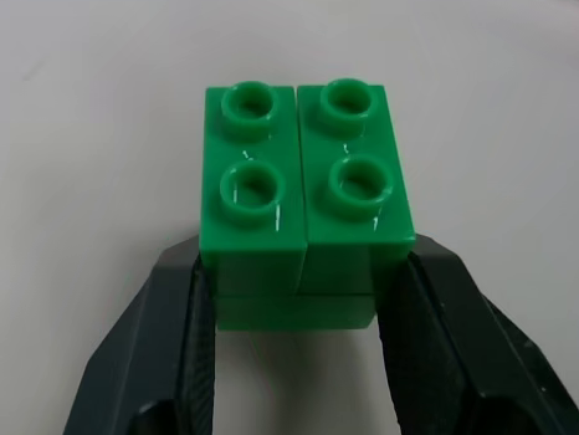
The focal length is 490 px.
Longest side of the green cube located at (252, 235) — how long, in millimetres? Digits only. 38
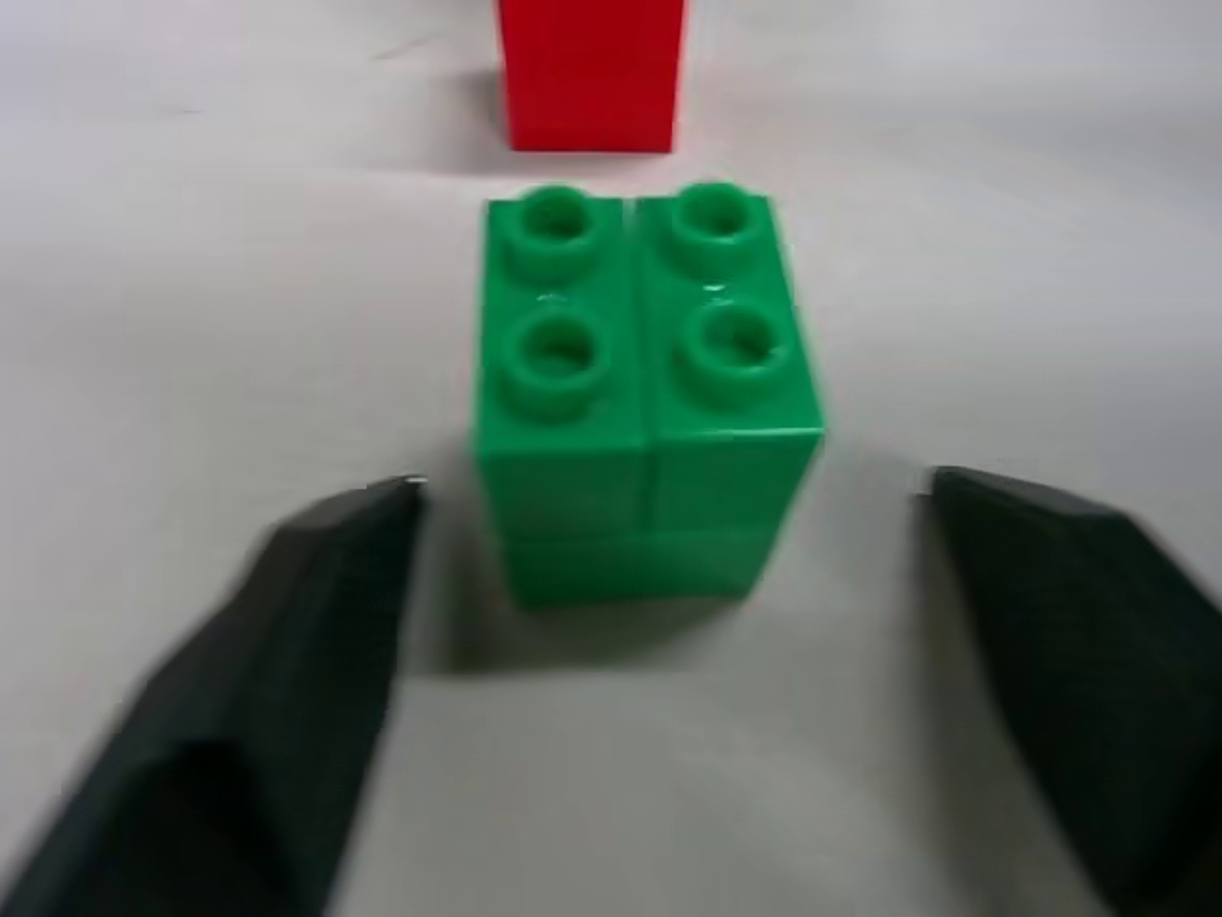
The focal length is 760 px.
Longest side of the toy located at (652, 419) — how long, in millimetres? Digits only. 46
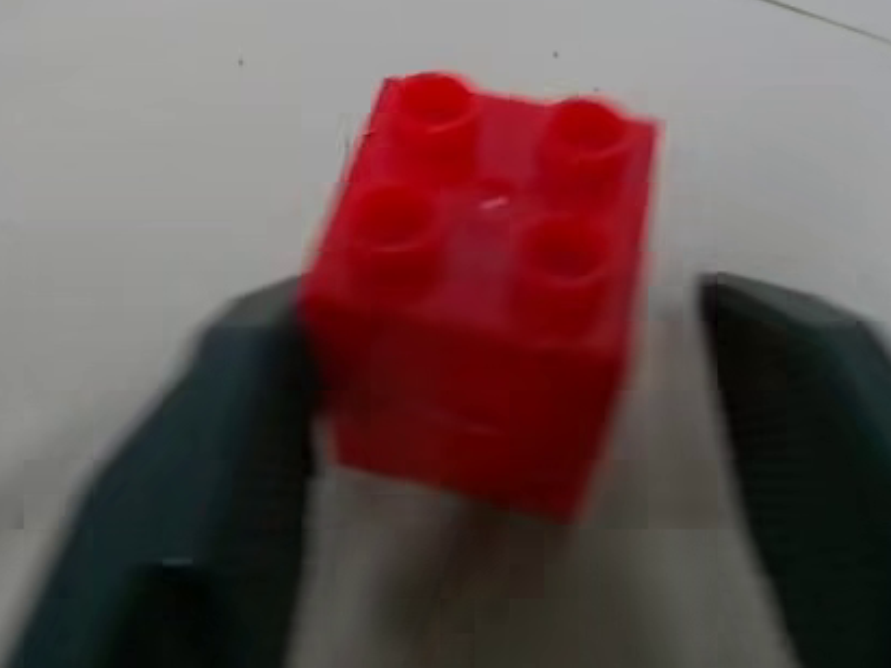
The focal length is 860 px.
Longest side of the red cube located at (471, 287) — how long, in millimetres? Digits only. 45
